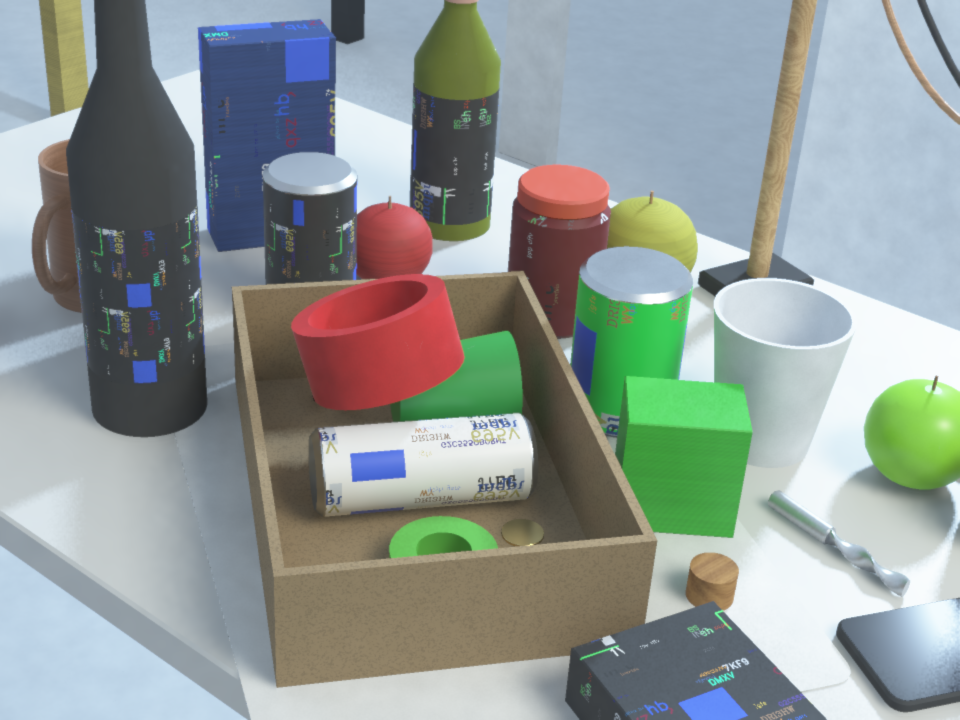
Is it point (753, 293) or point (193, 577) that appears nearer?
point (193, 577)

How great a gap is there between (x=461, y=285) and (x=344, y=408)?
0.167 m

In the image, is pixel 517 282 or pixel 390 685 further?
pixel 517 282

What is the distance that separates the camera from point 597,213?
1.042 metres

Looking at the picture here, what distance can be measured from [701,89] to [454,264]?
2818mm

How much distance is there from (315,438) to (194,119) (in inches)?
24.84

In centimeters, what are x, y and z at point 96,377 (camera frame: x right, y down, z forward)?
(-24.6, 1.1, 94.0)

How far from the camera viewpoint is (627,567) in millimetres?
774

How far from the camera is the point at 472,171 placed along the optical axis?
118.8cm

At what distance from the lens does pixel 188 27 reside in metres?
4.051

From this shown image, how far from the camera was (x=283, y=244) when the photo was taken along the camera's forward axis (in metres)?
1.027

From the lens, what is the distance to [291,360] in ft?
3.307

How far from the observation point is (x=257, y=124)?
3.714 feet

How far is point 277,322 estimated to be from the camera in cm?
99.0

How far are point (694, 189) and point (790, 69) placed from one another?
227.1 cm

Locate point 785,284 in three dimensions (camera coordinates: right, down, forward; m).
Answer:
(0.203, -0.050, 0.974)

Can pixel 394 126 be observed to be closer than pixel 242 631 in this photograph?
No
